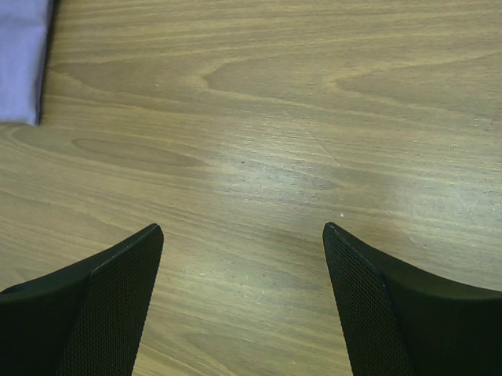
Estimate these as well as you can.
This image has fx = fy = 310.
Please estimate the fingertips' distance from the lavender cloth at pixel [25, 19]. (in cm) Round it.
33

